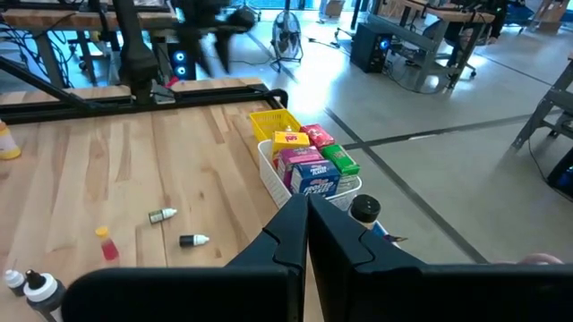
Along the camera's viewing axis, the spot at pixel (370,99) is 2.97m out.
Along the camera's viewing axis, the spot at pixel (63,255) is 0.46m out.
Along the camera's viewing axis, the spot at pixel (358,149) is 2.25m out.
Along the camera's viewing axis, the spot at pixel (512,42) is 5.03m out.
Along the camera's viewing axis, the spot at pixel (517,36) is 5.23m out.
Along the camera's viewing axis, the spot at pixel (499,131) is 2.74m out.
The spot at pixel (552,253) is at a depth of 1.66m.
